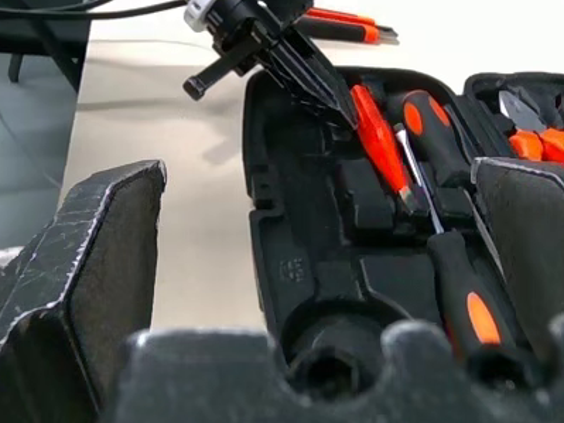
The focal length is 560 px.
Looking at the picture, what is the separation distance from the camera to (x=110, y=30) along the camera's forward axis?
0.443 m

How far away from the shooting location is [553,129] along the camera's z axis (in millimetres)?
360

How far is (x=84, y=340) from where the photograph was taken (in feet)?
0.207

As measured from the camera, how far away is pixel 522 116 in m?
0.367

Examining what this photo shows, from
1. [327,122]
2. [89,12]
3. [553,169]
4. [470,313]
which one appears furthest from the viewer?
[89,12]

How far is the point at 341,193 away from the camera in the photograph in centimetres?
30.5

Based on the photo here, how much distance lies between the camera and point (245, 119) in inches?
13.47

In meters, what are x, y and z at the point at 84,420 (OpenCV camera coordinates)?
(-0.024, 0.025, 0.069)

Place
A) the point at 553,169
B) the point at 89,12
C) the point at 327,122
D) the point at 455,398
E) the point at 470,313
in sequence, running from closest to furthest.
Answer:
the point at 455,398 → the point at 553,169 → the point at 470,313 → the point at 327,122 → the point at 89,12

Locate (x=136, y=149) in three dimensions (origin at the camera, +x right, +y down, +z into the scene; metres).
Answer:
(-0.090, -0.039, 0.341)

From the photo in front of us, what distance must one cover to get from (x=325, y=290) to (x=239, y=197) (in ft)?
0.288

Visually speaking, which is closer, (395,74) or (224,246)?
(224,246)

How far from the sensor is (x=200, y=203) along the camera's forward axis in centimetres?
31.3

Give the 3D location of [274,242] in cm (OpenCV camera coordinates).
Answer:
(-0.4, 1.5, 27.4)

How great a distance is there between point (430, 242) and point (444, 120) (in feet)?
0.352

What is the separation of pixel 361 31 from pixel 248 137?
19.8 cm

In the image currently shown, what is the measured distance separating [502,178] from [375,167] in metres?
0.232

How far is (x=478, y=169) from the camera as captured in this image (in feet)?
0.335

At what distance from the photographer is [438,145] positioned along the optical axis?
33.2 centimetres

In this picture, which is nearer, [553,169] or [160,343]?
[160,343]

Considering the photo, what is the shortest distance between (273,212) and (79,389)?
0.219m

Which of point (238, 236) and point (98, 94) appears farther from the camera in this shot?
point (98, 94)

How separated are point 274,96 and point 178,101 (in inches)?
2.73
